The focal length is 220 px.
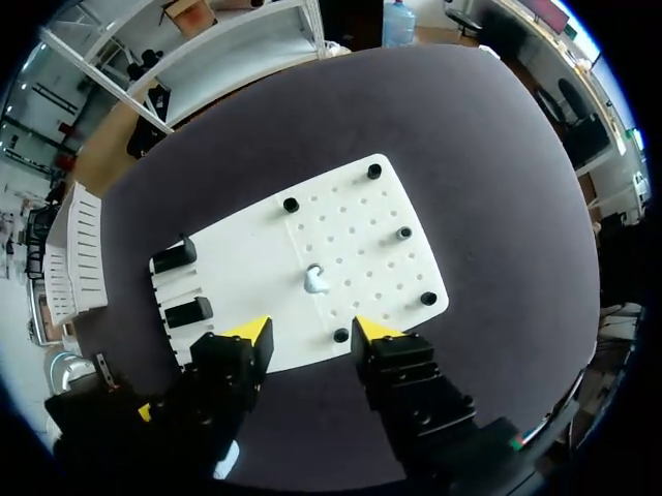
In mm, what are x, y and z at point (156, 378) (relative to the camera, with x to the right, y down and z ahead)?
(-233, 200, 202)

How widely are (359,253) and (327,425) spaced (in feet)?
0.61

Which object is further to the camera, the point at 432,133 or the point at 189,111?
the point at 189,111

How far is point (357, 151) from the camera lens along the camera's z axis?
0.20 metres

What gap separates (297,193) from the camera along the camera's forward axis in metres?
0.20

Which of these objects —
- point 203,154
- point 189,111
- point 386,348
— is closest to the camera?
point 386,348

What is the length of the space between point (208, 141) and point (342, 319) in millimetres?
261

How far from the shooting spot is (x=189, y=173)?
23.2 centimetres

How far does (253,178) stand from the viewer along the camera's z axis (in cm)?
21.6

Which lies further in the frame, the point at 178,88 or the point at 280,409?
the point at 178,88

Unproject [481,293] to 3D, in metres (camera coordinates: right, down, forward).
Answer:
(0.162, 0.053, 0.168)

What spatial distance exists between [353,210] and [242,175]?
0.12m

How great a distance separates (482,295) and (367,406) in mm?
160

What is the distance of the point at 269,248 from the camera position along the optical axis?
19.5cm

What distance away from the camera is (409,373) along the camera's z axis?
66 millimetres

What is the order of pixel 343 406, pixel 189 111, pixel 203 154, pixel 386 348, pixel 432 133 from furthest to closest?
pixel 189 111
pixel 203 154
pixel 432 133
pixel 343 406
pixel 386 348

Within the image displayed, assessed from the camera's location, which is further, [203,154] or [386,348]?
[203,154]

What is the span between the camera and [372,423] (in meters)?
0.16

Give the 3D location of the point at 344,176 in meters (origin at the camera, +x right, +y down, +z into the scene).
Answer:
(0.024, -0.059, 0.194)

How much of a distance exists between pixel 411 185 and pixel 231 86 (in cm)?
134.8

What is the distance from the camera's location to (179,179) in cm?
23.4

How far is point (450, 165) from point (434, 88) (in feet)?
0.40

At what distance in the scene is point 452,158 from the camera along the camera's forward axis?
0.19m
